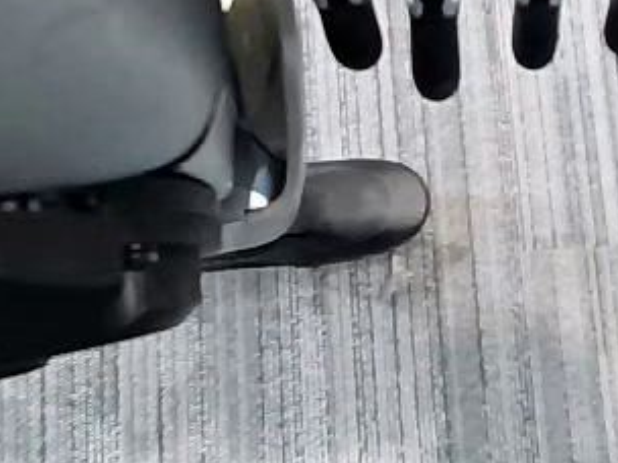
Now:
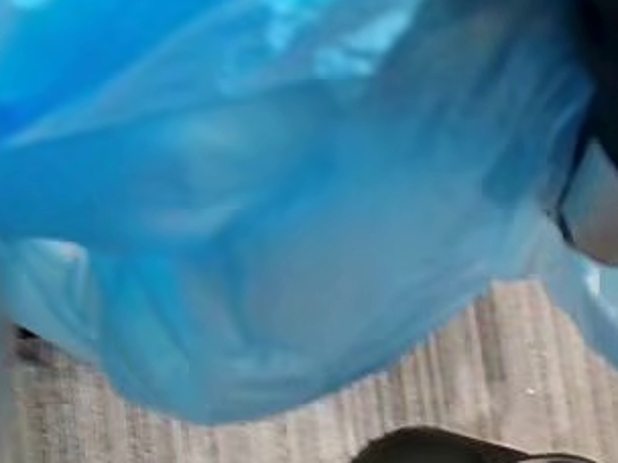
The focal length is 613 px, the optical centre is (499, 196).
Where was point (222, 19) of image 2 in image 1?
out of view
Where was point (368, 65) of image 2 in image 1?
out of view
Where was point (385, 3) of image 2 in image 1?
out of view
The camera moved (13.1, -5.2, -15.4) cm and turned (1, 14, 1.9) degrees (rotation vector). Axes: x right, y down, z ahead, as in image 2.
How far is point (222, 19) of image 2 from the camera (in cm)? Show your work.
Same point in image 1: out of view, so can't triangulate
Estimated depth ≈ 6.9 cm
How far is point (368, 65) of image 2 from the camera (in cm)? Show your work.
Same point in image 1: out of view, so can't triangulate
Estimated depth ≈ 7.4 cm
